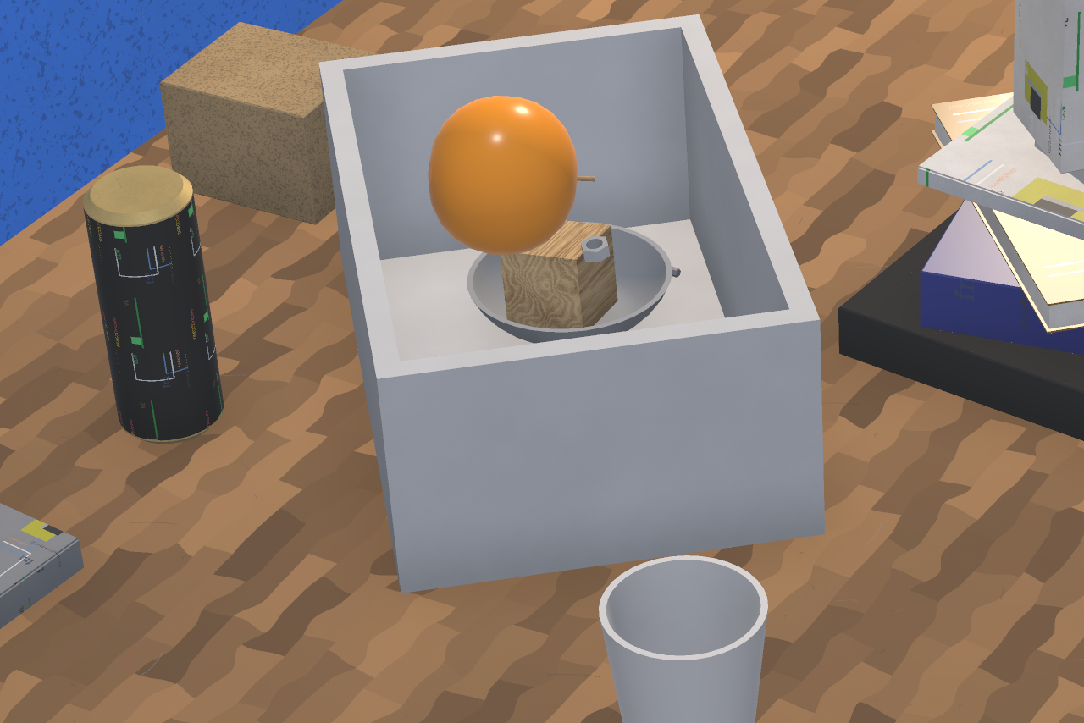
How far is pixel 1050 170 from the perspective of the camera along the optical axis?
163.9 cm

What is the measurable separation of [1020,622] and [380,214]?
0.449 meters

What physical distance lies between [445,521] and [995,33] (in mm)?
591

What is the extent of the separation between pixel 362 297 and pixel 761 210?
0.641 ft

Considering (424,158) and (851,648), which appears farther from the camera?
(424,158)

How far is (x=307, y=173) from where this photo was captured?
5.885 ft

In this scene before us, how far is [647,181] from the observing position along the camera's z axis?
1.769 m

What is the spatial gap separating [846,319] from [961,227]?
0.073 m

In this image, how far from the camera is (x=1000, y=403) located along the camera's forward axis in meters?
1.619

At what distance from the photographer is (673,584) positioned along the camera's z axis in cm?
139.8

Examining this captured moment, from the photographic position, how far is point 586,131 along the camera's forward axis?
68.78 inches

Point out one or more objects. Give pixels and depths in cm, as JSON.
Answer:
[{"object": "can", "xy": [154, 303], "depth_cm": 159.7}, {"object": "block", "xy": [560, 281], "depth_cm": 166.3}]

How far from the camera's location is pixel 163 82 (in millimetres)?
1816

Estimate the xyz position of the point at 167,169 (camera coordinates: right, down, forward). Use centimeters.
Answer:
(-18.1, -9.3, 160.5)

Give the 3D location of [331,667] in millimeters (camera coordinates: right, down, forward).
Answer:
(-95, 138, 1491)

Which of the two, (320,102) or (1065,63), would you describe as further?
(320,102)

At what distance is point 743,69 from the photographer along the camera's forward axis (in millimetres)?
1926

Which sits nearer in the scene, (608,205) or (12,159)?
(608,205)
